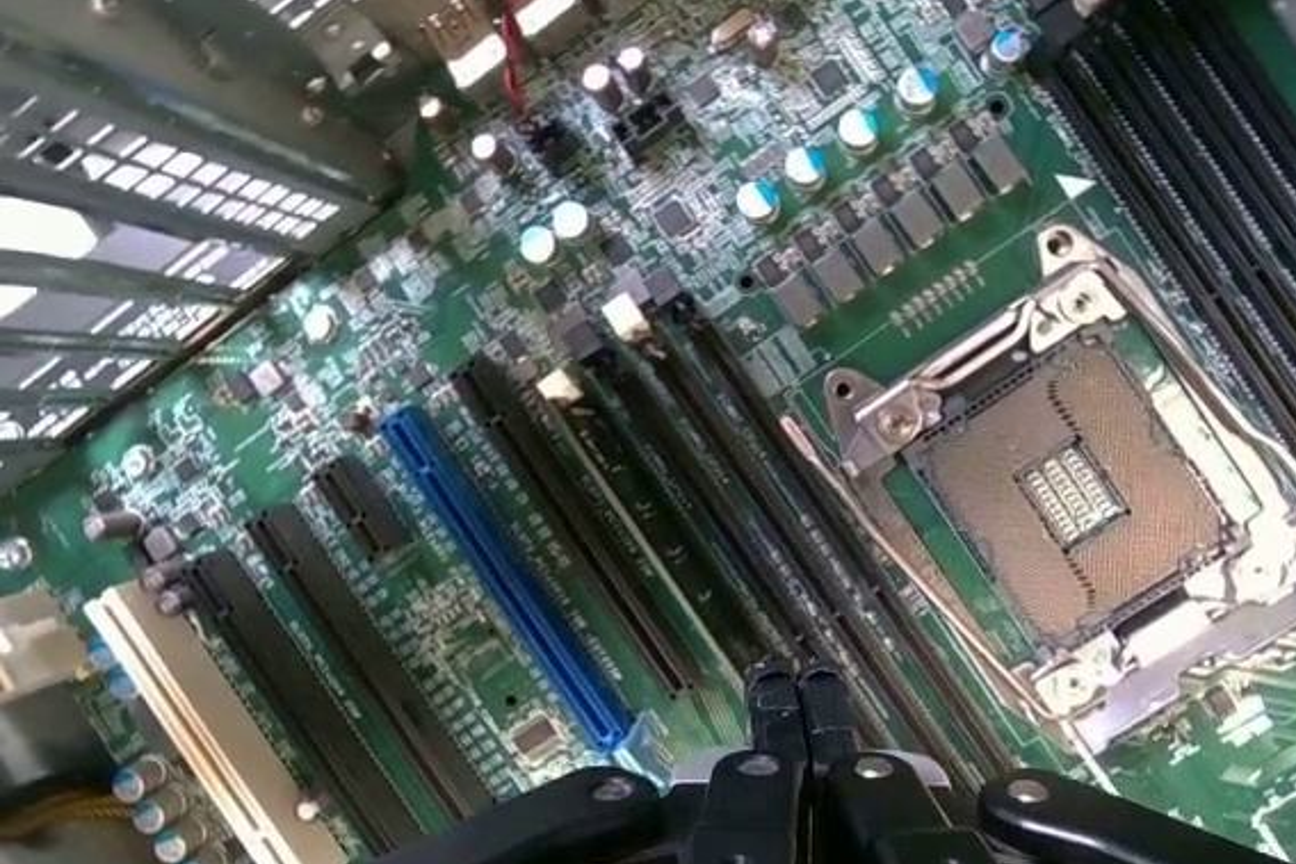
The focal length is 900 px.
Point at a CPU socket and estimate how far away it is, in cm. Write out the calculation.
Position in the image: (1073, 491)
Endpoints: (957, 338), (1218, 664)
Span in pixels = sqrt((1218 - 957)^2 + (664 - 338)^2) = 418 px
True span: about 8.8 cm
Depth = focal length * true span / span in pixels = 900 * 8.8 / 418 = 18.9 cm
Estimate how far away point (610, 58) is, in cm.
20.2
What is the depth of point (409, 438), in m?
0.20
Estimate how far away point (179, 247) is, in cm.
17.6
